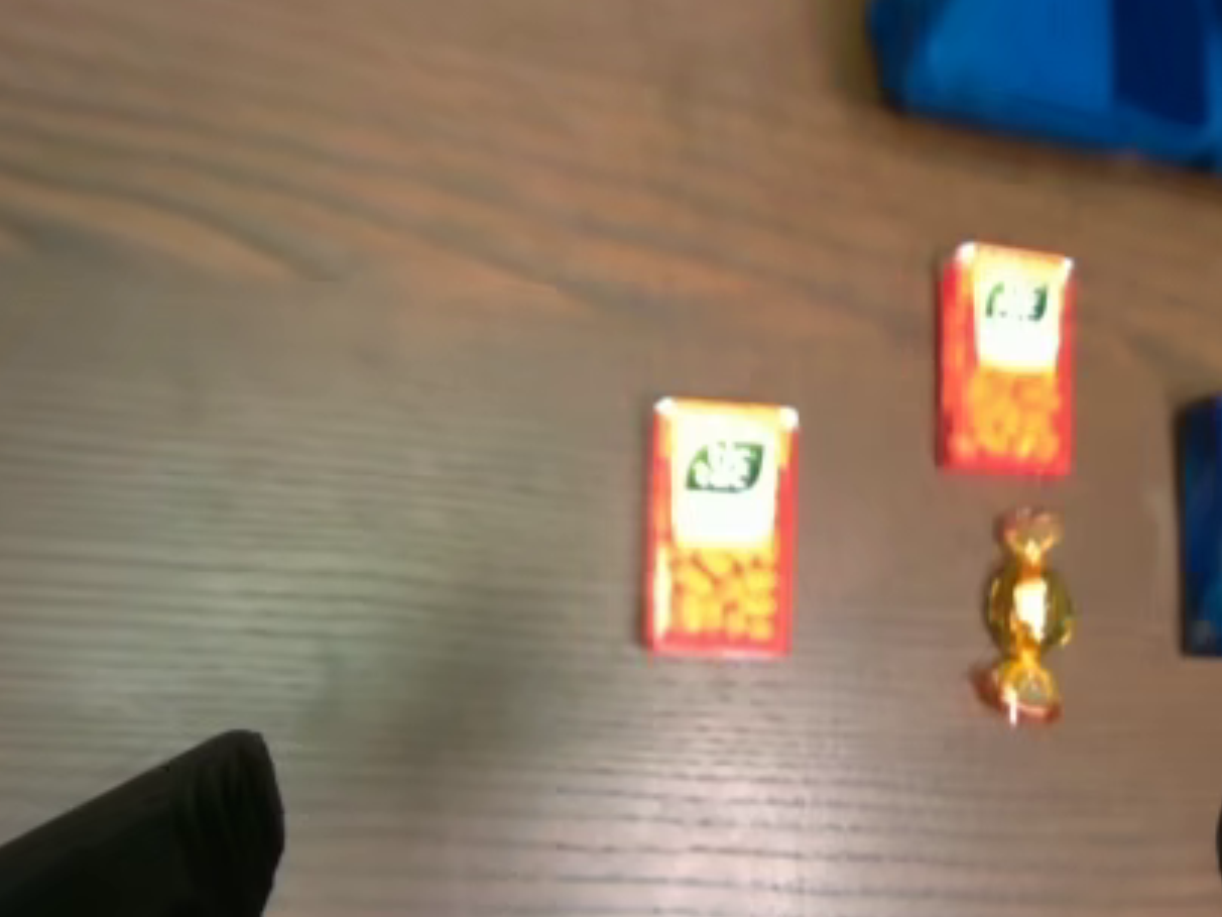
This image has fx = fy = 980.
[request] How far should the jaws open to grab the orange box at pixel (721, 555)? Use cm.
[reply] To fit around the orange box at pixel (721, 555), the fingers should spread 3.7 cm.
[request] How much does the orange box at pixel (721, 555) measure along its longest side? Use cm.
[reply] The length of the orange box at pixel (721, 555) is about 6.4 cm.
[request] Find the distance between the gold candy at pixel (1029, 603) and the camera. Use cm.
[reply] The picture puts the gold candy at pixel (1029, 603) at a depth of 26.8 cm.
